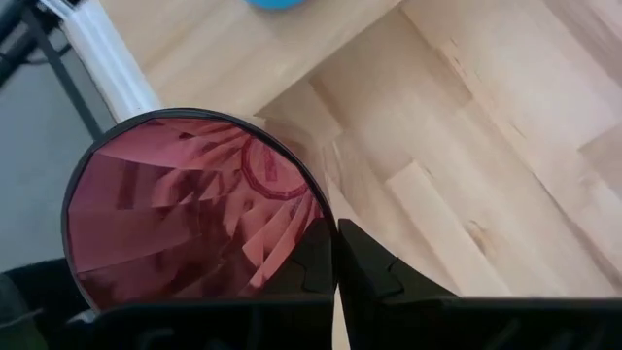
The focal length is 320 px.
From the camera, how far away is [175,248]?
14.0cm

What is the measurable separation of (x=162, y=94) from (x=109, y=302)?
200 millimetres

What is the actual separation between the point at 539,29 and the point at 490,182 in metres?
0.17

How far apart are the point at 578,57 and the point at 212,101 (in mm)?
372

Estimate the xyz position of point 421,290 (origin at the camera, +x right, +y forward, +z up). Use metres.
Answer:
(0.022, 0.061, -0.022)

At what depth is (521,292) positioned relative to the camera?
13.34 inches

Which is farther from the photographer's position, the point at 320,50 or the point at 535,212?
the point at 535,212

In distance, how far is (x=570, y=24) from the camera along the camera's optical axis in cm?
32.8

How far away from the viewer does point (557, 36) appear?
33.1 cm

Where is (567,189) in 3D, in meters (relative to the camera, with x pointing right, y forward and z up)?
(0.270, 0.329, -0.013)

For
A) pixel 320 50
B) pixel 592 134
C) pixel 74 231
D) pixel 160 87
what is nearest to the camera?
pixel 74 231

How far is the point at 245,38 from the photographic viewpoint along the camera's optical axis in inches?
9.88

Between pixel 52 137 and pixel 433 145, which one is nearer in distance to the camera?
pixel 433 145

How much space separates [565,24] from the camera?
0.33 metres

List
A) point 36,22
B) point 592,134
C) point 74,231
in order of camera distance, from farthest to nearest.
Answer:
1. point 36,22
2. point 592,134
3. point 74,231

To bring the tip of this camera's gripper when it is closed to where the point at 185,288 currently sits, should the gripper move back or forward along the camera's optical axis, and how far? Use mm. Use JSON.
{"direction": "forward", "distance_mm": 22}

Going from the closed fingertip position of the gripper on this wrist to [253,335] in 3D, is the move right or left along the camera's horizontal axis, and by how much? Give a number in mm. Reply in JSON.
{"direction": "left", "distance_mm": 17}

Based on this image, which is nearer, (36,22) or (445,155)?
(445,155)

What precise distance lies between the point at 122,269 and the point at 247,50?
0.19 meters

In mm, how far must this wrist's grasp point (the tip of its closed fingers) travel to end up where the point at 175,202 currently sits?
81

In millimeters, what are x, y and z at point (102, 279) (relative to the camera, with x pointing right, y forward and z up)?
(-78, 118, -39)

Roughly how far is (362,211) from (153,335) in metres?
0.35

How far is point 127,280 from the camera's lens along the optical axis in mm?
123

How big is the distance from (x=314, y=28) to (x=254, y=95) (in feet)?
0.22

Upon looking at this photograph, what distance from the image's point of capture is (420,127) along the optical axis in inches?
14.34

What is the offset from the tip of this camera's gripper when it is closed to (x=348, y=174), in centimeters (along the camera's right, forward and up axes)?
(3.6, 27.5, 2.2)

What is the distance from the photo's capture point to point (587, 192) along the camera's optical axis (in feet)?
1.06
